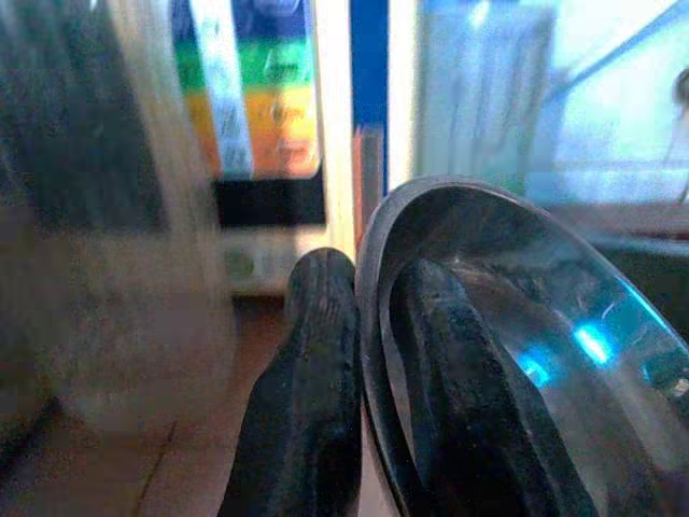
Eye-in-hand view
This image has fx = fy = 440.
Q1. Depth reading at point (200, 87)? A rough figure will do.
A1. 20 centimeters

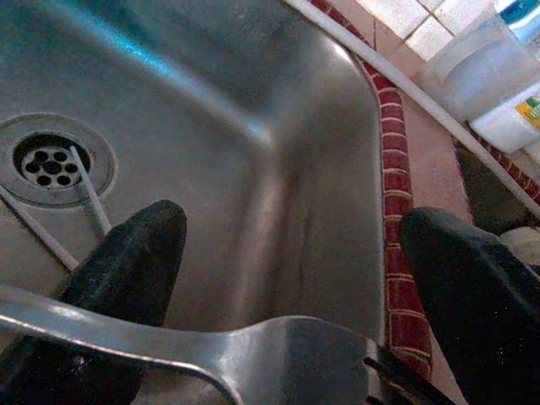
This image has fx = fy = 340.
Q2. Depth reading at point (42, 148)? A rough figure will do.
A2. 28 centimeters

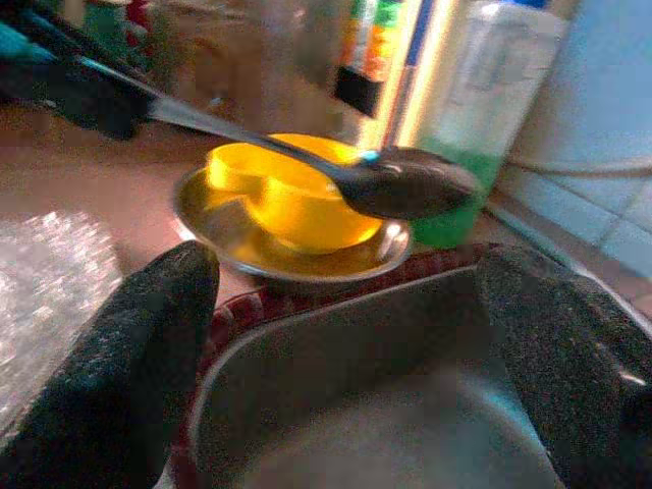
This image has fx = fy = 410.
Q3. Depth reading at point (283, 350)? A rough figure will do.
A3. 27 centimeters

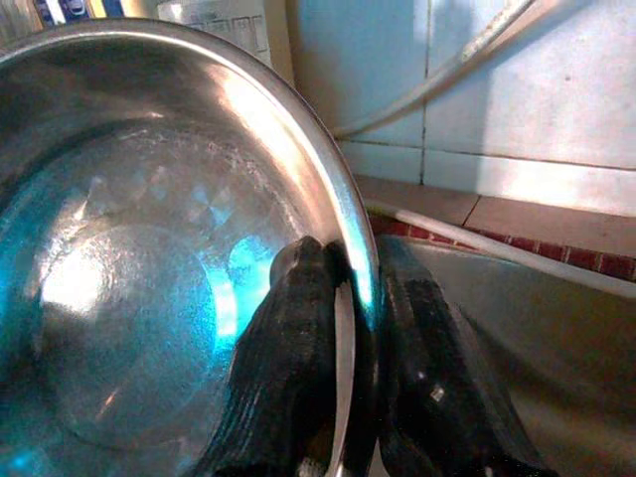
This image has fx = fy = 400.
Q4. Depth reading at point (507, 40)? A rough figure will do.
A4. 29 centimeters

